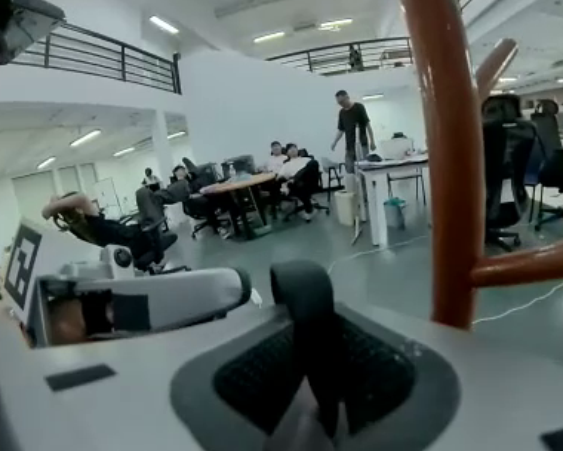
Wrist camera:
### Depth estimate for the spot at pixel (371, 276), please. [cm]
169 cm

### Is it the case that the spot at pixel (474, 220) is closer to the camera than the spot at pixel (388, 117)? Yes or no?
yes

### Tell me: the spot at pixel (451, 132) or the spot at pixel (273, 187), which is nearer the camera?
the spot at pixel (451, 132)

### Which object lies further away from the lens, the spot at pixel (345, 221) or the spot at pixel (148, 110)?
the spot at pixel (148, 110)

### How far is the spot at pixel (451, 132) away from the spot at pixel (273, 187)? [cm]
339 cm

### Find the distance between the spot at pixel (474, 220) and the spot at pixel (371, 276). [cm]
175 cm

